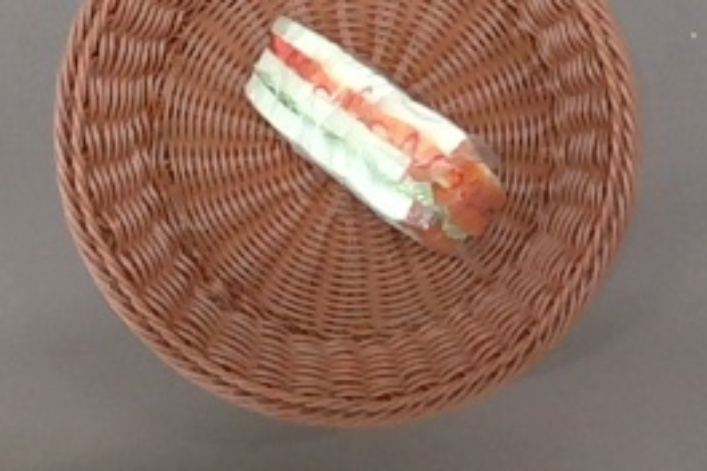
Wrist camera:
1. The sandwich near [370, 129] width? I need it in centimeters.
5.1 cm
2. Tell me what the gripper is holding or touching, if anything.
nothing visible
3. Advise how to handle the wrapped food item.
grip gently to avoid squashing it
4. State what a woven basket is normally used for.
It is normally used for holding or carrying items.
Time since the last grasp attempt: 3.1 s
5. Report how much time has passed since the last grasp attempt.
3.1 s
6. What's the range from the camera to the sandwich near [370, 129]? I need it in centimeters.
47.2 cm
